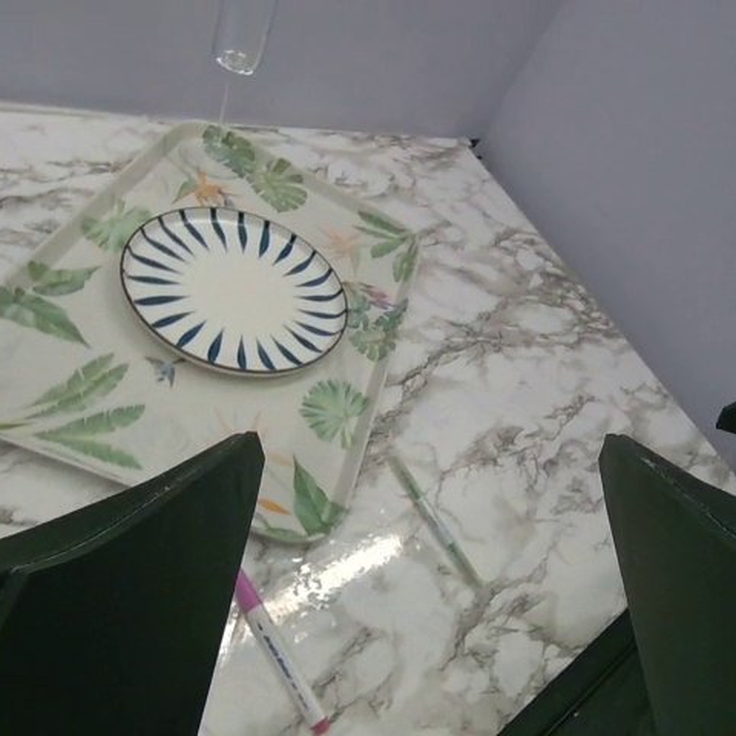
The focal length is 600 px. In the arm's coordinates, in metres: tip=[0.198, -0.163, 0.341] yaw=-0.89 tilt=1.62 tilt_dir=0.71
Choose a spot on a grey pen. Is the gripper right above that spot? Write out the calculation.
Grey pen: pixel (402, 474)
Spot straight below the gripper: (200, 731)
Error right in the image ≈ 0.117 m
Error up in the image ≈ 0.219 m
Image right, in the arm's axes = (cos(yaw), sin(yaw)) = (cos(-0.89), sin(-0.89)) = (0.629, -0.777)
Image up, in the arm's axes = (-sin(yaw), cos(yaw)) = (0.777, 0.629)
Move = error right × image right + error up × image up = 0.117 × (0.629, -0.777) + 0.219 × (0.777, 0.629) = (0.244, 0.047) m
Target = tip + move = (0.198, -0.163) + (0.244, 0.047) = (0.442, -0.116) m
Distance to move = √(0.244² + 0.047²) = 0.248 m
Lined up (within 0.02 m)? 0.248 ≥ 0.02, so no
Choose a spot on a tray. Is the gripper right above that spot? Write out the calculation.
Tray: pixel (69, 379)
Spot straight below the gripper: (200, 731)
Error right in the image ≈ -0.158 m
Error up in the image ≈ 0.213 m
Image right, in the arm's axes = (cos(yaw), sin(yaw)) = (cos(-0.89), sin(-0.89)) = (0.629, -0.777)
Image up, in the arm's axes = (-sin(yaw), cos(yaw)) = (0.777, 0.629)
Move = error right × image right + error up × image up = -0.158 × (0.629, -0.777) + 0.213 × (0.777, 0.629) = (0.066, 0.257) m
Target = tip + move = (0.198, -0.163) + (0.066, 0.257) = (0.264, 0.094) m
Distance to move = √(0.066² + 0.257²) = 0.265 m
Lined up (within 0.02 m)? 0.265 ≥ 0.02, so no
